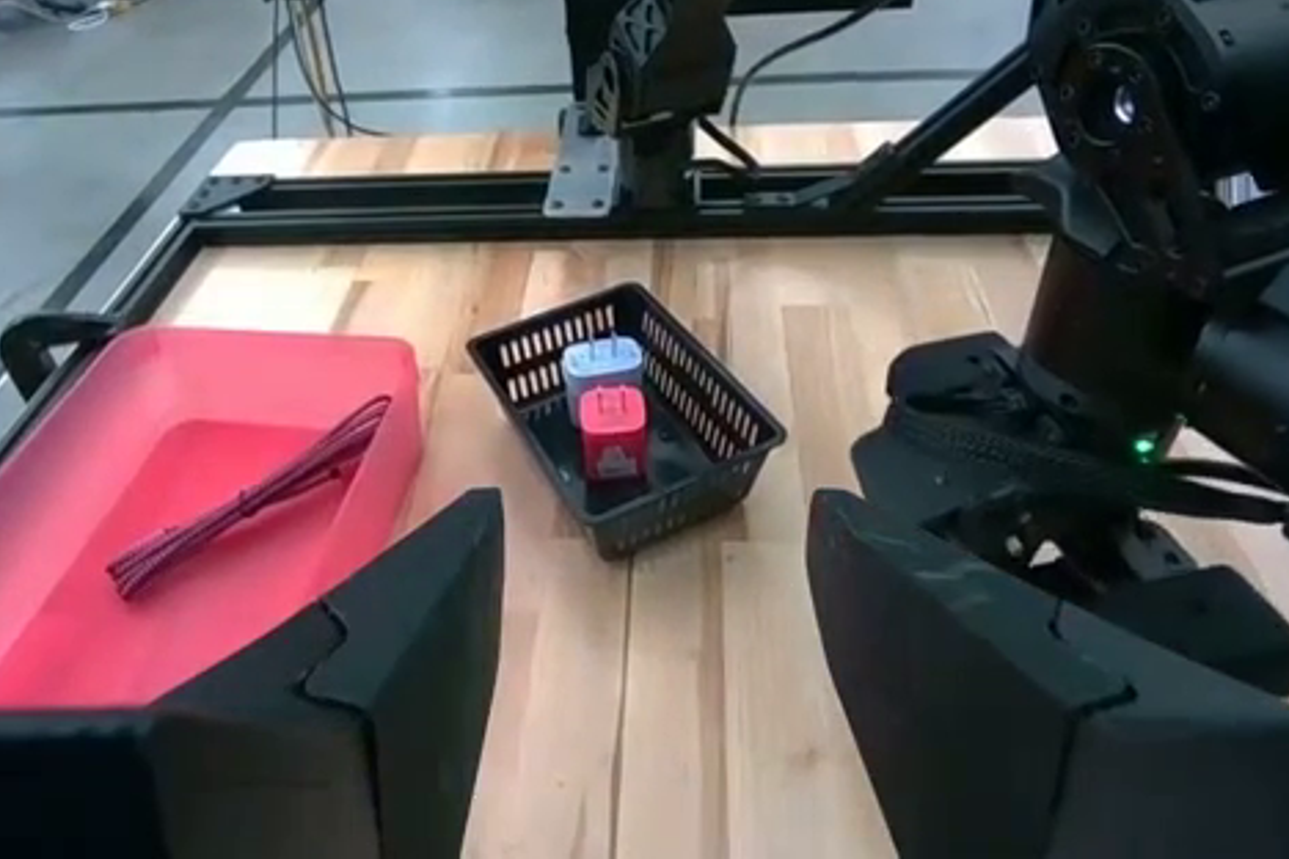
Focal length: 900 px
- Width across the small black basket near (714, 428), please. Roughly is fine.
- Around 0.11m, I'd say.
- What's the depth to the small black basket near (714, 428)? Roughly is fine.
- Approximately 0.49m.
